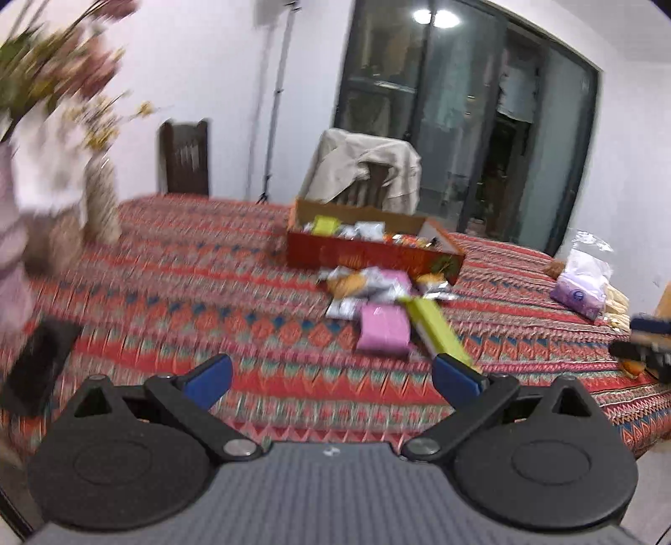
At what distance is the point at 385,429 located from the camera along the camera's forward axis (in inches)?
10.70

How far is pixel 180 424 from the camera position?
0.218ft

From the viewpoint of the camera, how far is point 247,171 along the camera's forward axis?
6.074ft

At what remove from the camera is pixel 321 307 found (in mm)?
443

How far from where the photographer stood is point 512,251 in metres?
0.864

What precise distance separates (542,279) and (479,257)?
7.65 inches

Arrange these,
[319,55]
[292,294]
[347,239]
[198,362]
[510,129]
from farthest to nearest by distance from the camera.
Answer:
1. [510,129]
2. [319,55]
3. [347,239]
4. [292,294]
5. [198,362]

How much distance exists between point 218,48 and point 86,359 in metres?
1.347

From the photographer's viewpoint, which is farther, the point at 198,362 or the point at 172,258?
the point at 172,258

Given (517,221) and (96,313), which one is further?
(517,221)

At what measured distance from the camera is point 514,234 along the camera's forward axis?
243.8 cm

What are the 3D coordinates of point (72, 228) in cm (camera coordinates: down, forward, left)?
(-8.9, 39.8, 44.9)

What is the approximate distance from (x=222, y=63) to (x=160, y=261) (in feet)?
3.773

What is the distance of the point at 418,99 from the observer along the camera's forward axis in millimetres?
1903

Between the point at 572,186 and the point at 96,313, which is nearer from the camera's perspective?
the point at 96,313

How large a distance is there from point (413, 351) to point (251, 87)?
68.89 inches

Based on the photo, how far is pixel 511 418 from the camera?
8.0 cm

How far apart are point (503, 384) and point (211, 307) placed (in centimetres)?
37.7

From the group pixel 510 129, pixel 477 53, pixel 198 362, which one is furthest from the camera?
pixel 510 129

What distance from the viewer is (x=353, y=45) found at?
1.681m

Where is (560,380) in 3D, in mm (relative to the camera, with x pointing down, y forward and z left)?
(32, 77, -73)

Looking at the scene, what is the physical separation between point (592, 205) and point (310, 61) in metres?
2.652

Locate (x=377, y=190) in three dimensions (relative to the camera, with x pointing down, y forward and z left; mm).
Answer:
(-440, 1489, -219)
